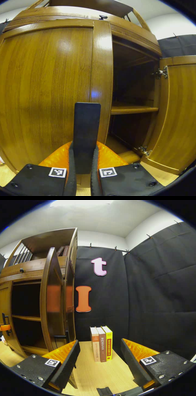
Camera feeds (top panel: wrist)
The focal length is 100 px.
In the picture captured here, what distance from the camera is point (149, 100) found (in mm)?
389

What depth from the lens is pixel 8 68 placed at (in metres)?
0.142

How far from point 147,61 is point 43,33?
415 millimetres

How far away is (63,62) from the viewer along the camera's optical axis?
0.174m

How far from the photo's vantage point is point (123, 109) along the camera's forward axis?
30.8 cm

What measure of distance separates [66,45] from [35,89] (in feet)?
0.409

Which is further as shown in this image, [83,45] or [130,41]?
[130,41]

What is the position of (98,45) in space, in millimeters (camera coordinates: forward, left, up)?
(182, -6, 128)

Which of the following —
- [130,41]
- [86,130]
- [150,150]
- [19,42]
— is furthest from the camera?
[150,150]

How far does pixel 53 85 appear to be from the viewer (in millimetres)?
174

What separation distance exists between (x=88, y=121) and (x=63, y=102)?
0.091 metres

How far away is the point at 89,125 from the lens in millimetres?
113

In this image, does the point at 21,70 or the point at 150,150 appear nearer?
the point at 21,70

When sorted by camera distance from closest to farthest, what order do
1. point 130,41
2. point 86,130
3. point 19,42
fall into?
1. point 86,130
2. point 19,42
3. point 130,41

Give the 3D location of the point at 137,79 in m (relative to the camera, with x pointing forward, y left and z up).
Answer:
(0.466, -0.207, 0.109)

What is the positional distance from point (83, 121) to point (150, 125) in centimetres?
38.3

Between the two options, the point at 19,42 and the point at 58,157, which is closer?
the point at 58,157

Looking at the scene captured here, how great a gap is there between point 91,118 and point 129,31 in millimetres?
336

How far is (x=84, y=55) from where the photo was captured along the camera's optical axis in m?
0.183

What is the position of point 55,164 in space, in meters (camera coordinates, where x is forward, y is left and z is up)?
(0.068, 0.039, -0.077)

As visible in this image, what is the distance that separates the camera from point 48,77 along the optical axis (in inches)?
6.68

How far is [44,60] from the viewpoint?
0.539 ft

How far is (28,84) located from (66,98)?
88 mm
